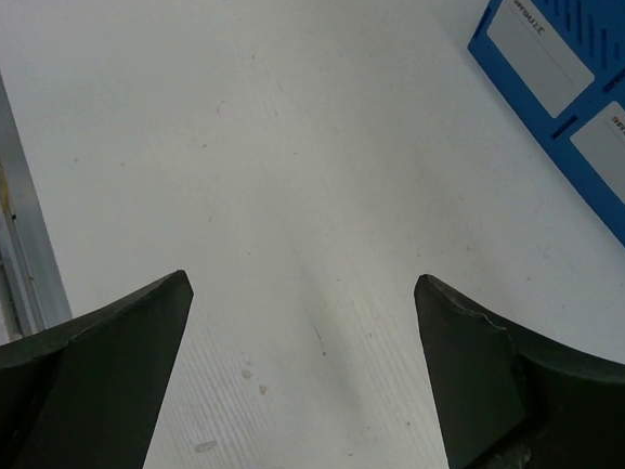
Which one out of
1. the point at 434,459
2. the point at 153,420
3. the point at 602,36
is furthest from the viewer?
the point at 434,459

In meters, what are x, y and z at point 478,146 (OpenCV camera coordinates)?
(0.131, -0.070, 0.333)

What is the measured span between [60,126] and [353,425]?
0.323m

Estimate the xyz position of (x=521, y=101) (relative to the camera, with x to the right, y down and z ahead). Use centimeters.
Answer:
(16.3, -10.4, 32.7)

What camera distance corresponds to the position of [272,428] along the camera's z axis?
282mm

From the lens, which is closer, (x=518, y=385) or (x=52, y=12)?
(x=518, y=385)

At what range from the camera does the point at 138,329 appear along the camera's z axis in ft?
0.356

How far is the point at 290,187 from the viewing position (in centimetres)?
32.7

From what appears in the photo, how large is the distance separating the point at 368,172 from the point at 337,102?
0.066 meters

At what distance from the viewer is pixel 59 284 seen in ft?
1.021

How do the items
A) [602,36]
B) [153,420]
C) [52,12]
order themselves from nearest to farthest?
[153,420]
[602,36]
[52,12]

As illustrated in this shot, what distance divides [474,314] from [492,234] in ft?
0.762

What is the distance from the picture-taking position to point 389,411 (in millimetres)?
283

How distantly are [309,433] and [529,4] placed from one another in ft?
1.047

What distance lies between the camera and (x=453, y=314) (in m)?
0.110

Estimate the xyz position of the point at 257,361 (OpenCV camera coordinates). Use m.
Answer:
(-0.038, 0.088, 0.294)

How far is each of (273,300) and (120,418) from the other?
0.206 metres

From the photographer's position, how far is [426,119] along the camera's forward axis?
340 millimetres

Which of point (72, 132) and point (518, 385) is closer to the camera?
point (518, 385)

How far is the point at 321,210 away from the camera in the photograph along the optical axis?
0.321 meters

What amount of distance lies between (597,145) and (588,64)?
0.057 metres

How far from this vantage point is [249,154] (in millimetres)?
335
